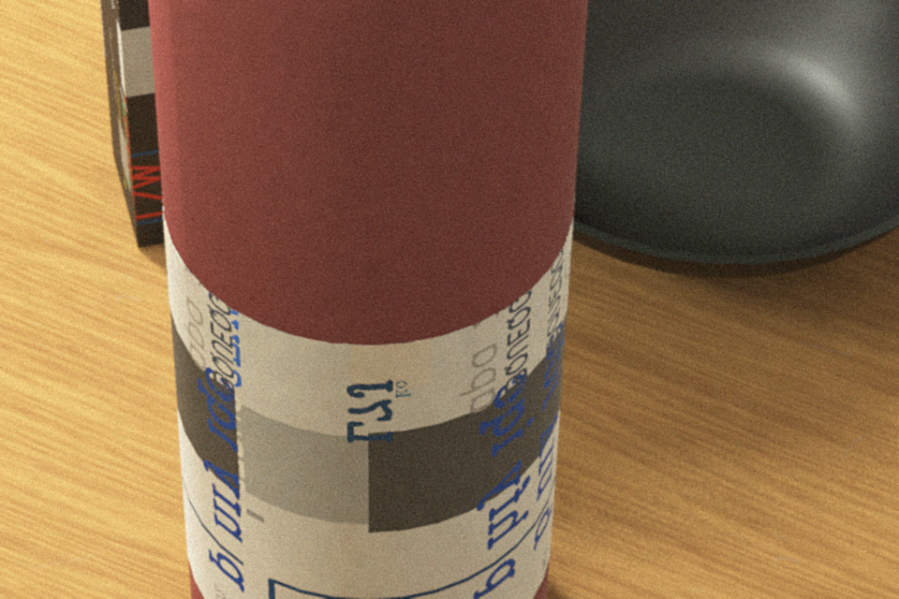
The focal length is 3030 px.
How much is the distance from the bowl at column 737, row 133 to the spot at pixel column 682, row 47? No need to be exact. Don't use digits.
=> four centimetres
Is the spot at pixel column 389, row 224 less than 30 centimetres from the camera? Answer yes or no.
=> no
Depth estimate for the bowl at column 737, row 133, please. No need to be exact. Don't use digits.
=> eighty-eight centimetres
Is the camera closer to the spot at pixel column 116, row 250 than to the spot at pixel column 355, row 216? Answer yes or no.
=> no
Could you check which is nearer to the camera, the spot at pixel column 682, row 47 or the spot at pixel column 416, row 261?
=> the spot at pixel column 416, row 261
